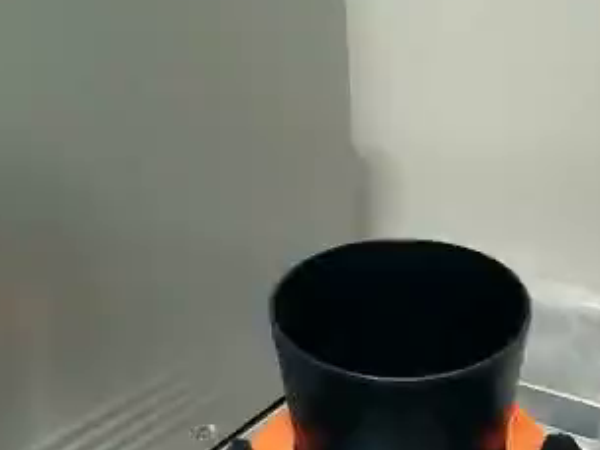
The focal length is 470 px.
Relative to pixel (54,59), how far back does pixel (272,36) sit? Measure in centimeters. 8.1 cm
How far from the camera would you say pixel (50,203) is? Measure in centimeters. 22.6 cm
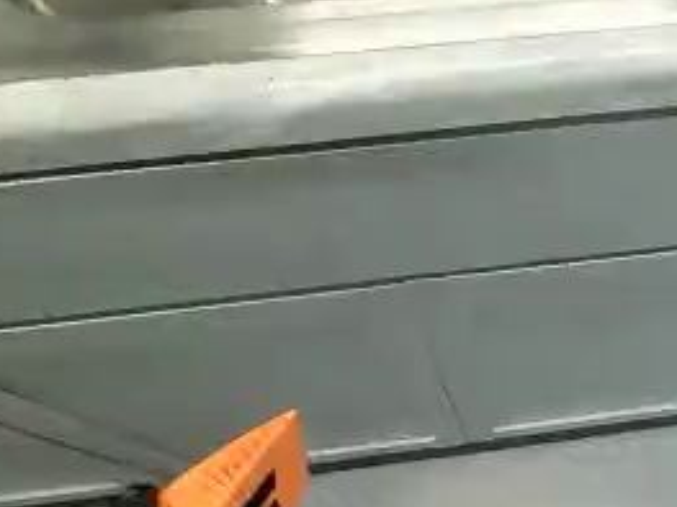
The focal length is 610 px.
Relative to pixel (317,32), how far back does pixel (464,330) sit? Measure in centimeters. 23.4 cm
How far from the camera would you say pixel (523,145) is? Measure in centimeters. 34.3 cm
